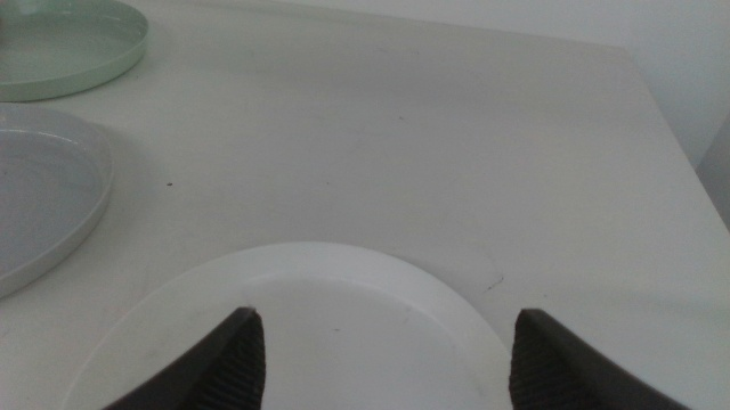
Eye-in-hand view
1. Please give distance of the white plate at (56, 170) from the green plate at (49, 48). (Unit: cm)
19.5 centimeters
